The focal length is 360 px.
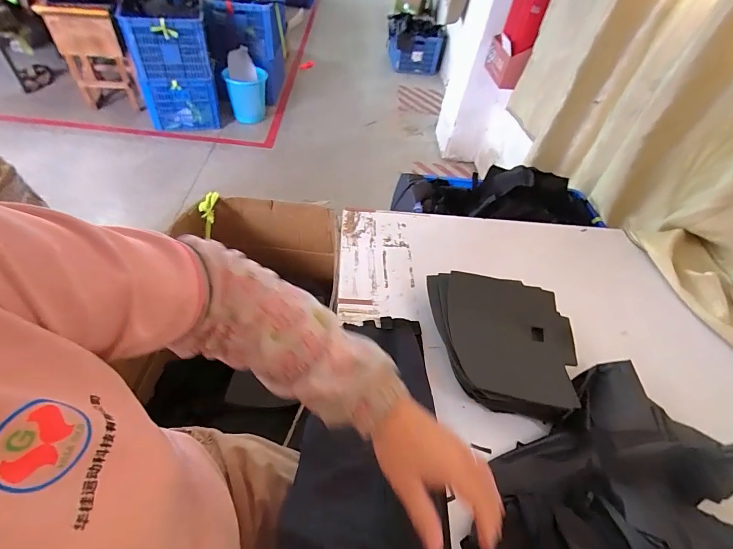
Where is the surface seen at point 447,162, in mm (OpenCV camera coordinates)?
(520, -716, 2311)

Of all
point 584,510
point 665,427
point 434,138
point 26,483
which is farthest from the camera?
point 434,138

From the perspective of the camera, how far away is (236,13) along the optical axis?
2.076 metres

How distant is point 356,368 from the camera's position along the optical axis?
1.071ft

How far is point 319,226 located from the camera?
1.092 m

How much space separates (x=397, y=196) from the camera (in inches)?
45.76

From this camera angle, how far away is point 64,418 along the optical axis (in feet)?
0.656

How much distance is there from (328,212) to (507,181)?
563 mm

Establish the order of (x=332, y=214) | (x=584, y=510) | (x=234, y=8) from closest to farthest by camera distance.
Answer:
(x=584, y=510), (x=332, y=214), (x=234, y=8)

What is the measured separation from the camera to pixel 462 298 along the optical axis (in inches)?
25.25

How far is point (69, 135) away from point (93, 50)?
0.466 meters

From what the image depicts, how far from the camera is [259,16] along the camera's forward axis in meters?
2.090

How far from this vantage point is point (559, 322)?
591mm

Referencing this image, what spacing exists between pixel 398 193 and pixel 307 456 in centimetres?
85.9

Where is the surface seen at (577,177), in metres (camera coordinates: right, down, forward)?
(0.743, -0.339, 1.267)

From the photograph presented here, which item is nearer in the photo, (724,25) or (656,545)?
(656,545)

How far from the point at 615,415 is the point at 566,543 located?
221 millimetres

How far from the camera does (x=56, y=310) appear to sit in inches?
8.29

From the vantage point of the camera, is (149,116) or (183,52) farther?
(149,116)

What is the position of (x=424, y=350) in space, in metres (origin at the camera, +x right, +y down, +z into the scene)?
(0.096, 0.125, 0.594)

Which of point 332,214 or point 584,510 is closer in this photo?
point 584,510

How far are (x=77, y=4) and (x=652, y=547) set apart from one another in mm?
2552

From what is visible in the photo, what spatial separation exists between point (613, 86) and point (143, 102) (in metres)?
2.277
